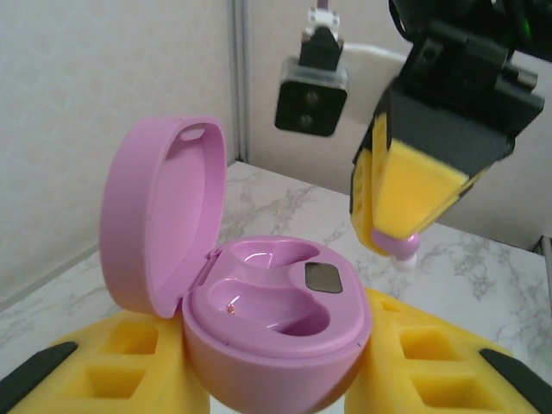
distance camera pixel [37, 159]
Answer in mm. I'd estimate 498 mm.
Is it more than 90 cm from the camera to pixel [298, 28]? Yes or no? no
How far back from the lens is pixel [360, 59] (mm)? Depth: 196 mm.
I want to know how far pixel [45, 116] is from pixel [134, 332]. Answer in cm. I'd say 54.6 cm.
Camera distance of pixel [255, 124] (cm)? Maybe 90.8 cm.
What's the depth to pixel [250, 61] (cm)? It's about 82.3 cm away.
